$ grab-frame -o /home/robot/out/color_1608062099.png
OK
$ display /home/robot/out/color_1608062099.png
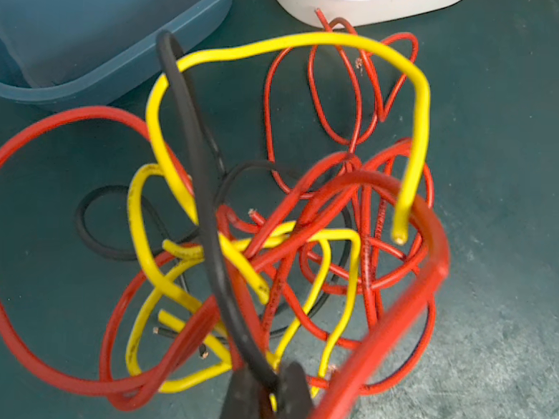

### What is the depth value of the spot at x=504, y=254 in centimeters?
29.7

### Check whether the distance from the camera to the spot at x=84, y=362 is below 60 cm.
yes

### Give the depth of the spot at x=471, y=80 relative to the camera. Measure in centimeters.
30.4

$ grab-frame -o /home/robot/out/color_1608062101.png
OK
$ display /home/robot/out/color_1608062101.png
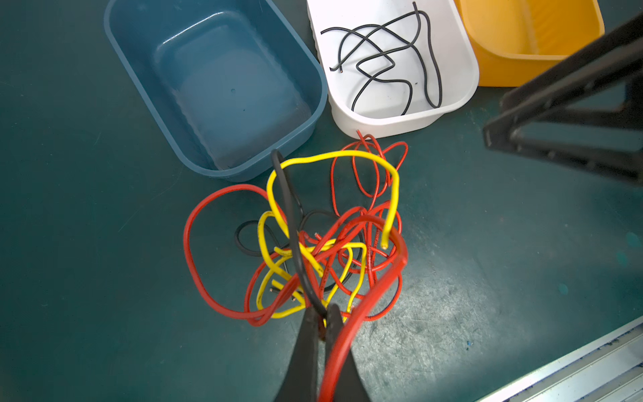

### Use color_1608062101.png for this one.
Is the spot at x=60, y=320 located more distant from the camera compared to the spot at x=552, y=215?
no

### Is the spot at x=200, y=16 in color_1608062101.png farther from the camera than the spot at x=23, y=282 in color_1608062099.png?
yes

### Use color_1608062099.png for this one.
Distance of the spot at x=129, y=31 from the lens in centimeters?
27.7

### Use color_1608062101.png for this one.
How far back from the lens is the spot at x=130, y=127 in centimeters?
28.5

